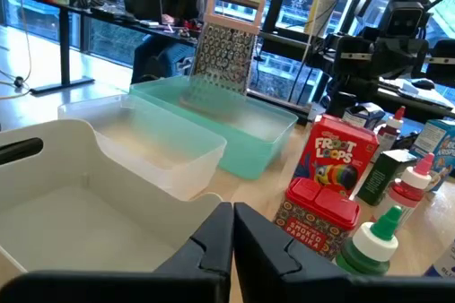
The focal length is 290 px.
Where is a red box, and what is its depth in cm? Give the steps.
Pixel: (341, 144)
Opposite edges: (306, 143), (366, 166)
Size in the image = √((366 − 306)² + (166 − 143)²) = 64 px
True size ≈ 7.2 cm
Depth = focal length × true size / size in the image = 290 × 7.2 / 64 = 32.6 cm
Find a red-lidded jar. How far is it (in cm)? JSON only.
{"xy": [318, 214], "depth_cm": 25.7}
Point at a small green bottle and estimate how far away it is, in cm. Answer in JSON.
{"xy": [367, 250], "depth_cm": 21.1}
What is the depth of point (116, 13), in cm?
212.1
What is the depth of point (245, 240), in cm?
8.2
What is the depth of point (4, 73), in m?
2.829
